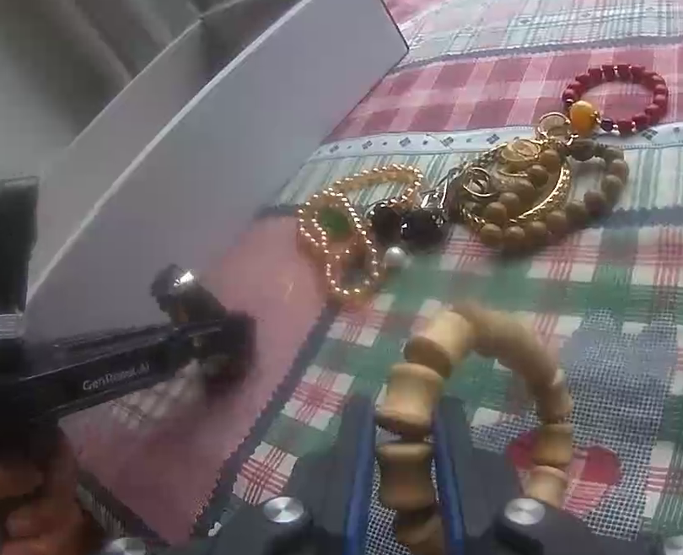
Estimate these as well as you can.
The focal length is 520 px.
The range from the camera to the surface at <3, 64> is 93.7 centimetres.
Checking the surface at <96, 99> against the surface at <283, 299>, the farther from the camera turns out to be the surface at <96, 99>.
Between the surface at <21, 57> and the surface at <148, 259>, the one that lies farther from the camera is the surface at <21, 57>.
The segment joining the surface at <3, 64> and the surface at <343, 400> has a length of 118.2 centimetres.
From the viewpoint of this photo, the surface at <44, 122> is 104.8 centimetres away.
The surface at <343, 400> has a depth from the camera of 24.7 centimetres.
